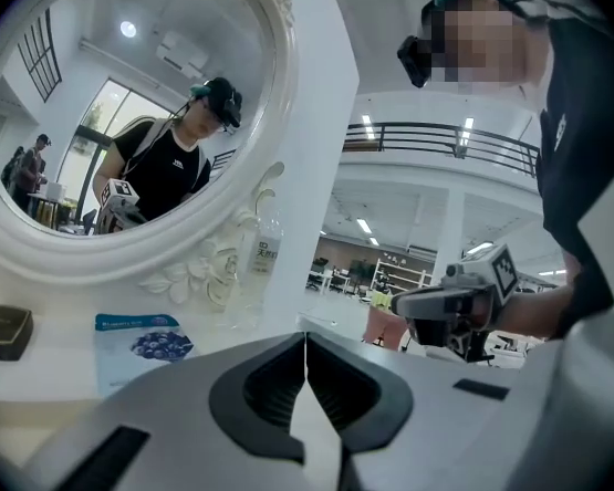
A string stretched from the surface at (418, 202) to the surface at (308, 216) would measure 119.2 in.
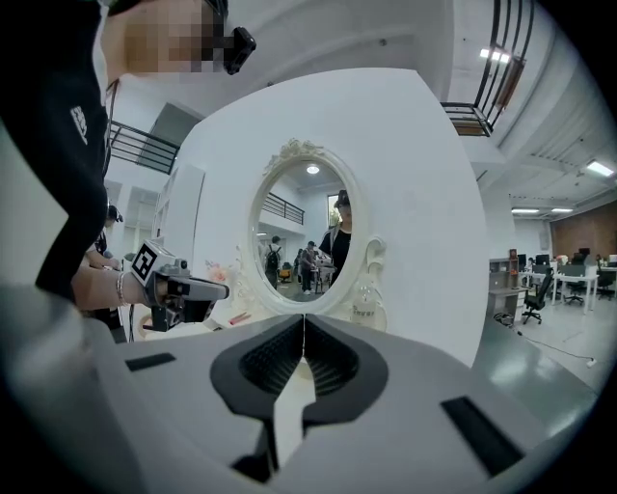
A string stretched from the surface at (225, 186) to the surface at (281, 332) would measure 41.2 in.
